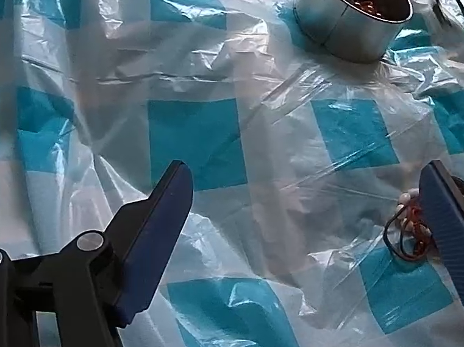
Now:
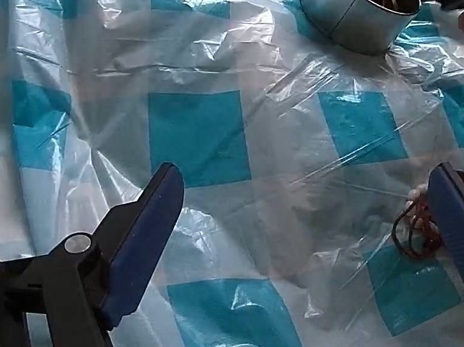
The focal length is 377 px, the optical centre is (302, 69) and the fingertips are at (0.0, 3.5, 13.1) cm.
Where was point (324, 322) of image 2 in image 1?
[318, 320]
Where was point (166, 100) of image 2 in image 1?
[166, 107]
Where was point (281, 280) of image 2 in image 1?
[276, 280]
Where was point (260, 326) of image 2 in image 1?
[256, 323]
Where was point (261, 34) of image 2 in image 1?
[257, 44]
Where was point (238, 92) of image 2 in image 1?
[234, 100]
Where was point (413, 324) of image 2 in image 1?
[405, 323]
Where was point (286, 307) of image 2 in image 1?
[282, 305]
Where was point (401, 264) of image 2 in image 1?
[392, 266]
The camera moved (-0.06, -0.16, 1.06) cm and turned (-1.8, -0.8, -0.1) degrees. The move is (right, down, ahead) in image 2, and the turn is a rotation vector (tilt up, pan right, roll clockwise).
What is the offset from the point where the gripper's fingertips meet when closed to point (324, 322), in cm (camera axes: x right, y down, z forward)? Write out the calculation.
Same point in image 1: (318, 320)
Lens distortion: significant, but it mostly cancels in the depth
With the camera's turn undone = (318, 320) rotated by (1.8, 0.8, 0.1) degrees = (322, 303)
Parallax in y = 303 - 322 = -19 px
Pixels from centre = 303 - 69 = 234 px
Depth = (focal length * move down - pixels from centre * move ahead) / parallax = (377 * (-0.16) - 234 * 1.06) / (-19) = (-60.32 - 248.04) / (-19) = -308.36 / (-19) = 16.2 cm
Right of the camera: about 1.1 cm
Down from the camera: about 13.1 cm
From the fingertips = (right, down, depth) - fingertips = (1.1, 13.1, 16.2) - (0.0, 3.5, 13.1) = (1.1, 9.6, 3.1) cm
Between the fingers? no
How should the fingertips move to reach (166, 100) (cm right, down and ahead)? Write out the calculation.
Same point in image 1: (166, 107)
Lens distortion: small
With the camera's turn undone = (166, 107) rotated by (1.8, 0.8, 0.1) degrees = (172, 95)
Parallax in x = 172 - 166 = 6 px, too small to triangulate
Depth: about 20.9 cm
Right of the camera: about -7.9 cm
Down from the camera: about 1.8 cm
From the fingertips = (right, down, depth) - fingertips = (-7.9, 1.8, 20.9) - (0.0, 3.5, 13.1) = (-7.9, -1.7, 7.8) cm
Between the fingers? no
